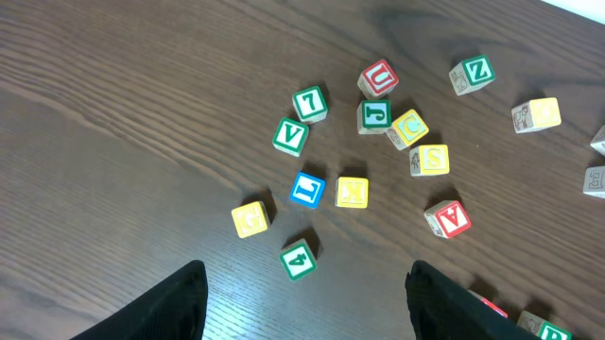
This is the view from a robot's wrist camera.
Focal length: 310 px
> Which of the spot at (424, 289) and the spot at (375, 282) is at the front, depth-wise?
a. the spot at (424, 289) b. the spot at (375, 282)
a
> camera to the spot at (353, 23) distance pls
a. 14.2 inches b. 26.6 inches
a
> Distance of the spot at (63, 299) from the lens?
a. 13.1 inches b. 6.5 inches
a
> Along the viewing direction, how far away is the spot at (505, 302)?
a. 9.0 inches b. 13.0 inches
b
